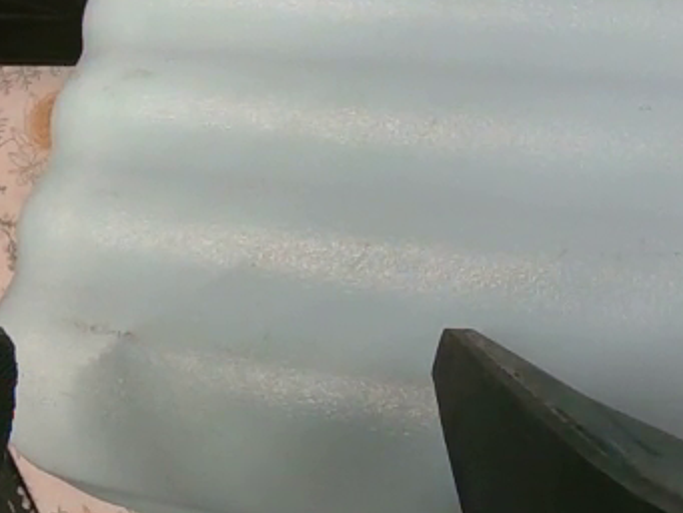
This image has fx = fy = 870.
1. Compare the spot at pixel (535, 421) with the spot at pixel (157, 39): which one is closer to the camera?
the spot at pixel (535, 421)
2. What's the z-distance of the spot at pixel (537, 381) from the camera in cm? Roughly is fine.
12 cm
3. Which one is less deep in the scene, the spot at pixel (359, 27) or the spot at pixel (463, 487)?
the spot at pixel (463, 487)
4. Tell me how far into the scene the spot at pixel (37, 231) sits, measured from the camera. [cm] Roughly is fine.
19 cm
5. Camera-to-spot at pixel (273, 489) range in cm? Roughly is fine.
17 cm
